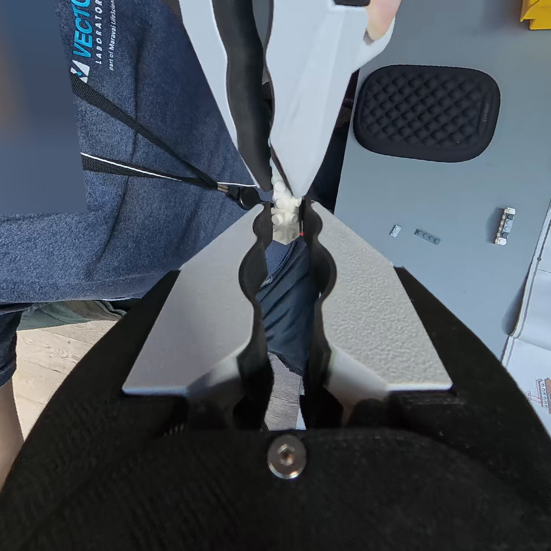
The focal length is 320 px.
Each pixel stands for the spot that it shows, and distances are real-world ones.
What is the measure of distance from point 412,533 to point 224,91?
0.382 feet

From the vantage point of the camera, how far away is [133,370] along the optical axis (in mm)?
72

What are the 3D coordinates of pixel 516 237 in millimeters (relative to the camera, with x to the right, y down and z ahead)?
(313, -54, 393)

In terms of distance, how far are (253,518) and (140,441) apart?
0.94 inches

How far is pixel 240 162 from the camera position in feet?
1.36

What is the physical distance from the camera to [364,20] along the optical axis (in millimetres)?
73

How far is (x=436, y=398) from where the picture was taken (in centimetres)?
6.5

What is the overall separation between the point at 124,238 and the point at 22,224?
87 millimetres

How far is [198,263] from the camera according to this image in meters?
0.10

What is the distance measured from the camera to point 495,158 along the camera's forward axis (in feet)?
1.28

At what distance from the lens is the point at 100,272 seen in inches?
13.73

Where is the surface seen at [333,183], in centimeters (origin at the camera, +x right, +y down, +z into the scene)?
(10.1, -16.4, 52.3)

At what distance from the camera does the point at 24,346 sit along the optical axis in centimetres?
169.1

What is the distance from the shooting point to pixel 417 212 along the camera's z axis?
42.9 centimetres

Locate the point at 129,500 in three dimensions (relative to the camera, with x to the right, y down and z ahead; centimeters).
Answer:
(-2.0, 3.1, 5.2)

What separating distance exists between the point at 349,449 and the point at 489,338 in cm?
45.0

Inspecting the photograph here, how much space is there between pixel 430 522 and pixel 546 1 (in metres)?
0.52
